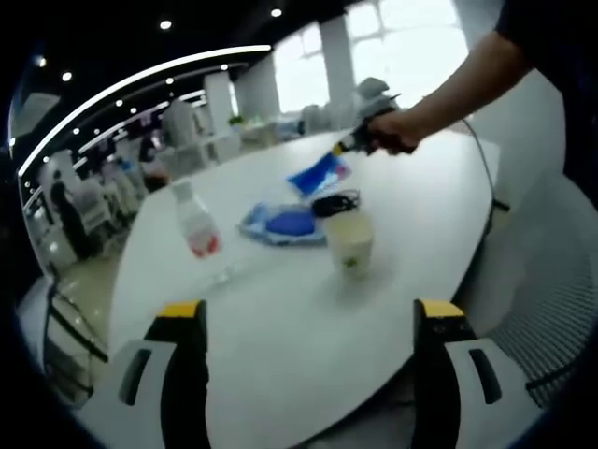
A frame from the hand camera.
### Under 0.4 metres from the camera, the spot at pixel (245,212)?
No.

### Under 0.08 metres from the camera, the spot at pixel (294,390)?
No.

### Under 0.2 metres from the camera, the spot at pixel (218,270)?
No.

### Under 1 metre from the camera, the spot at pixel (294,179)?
Yes.

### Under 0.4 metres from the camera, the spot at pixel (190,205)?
Yes.

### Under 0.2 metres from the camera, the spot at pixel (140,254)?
No.

